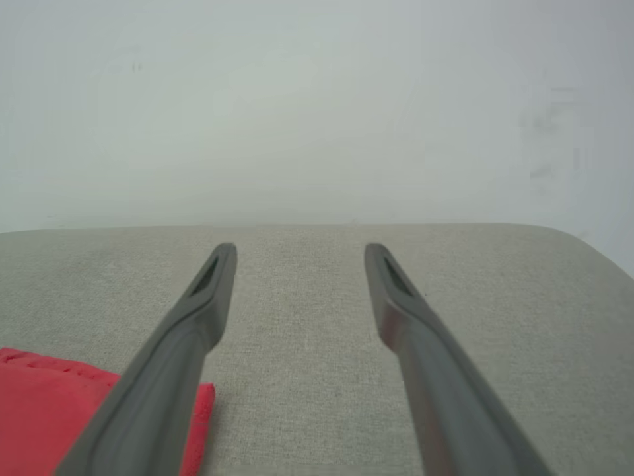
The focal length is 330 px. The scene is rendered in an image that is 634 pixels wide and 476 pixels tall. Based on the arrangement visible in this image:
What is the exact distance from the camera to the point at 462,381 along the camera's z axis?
6.6 cm

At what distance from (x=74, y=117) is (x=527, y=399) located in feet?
2.841

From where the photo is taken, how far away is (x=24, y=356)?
0.263 m

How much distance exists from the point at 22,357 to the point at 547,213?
83.5cm

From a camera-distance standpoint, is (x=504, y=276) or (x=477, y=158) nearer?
(x=504, y=276)

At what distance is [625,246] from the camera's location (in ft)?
2.228

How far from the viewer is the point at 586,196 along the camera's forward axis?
2.085 ft

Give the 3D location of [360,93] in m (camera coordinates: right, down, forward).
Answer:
(0.078, -0.257, 0.578)

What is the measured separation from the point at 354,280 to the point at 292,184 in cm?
34.8

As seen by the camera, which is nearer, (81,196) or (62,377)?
(62,377)

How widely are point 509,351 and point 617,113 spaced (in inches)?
21.18

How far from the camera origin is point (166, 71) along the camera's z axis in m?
0.580

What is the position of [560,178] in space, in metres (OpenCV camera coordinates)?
(0.458, -0.113, 0.623)

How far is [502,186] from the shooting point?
64.1cm

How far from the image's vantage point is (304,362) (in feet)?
0.919

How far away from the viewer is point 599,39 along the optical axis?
1.666 ft

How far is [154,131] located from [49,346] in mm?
475

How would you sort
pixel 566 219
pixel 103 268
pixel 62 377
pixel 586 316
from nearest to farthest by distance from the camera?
pixel 62 377, pixel 586 316, pixel 103 268, pixel 566 219

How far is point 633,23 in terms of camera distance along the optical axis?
1.611 ft

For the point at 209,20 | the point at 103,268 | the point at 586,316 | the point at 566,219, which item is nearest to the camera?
the point at 586,316

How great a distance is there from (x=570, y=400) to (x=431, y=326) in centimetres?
26.1

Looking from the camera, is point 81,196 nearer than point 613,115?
No

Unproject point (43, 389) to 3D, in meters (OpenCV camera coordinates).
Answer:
(-0.214, 0.119, 0.233)
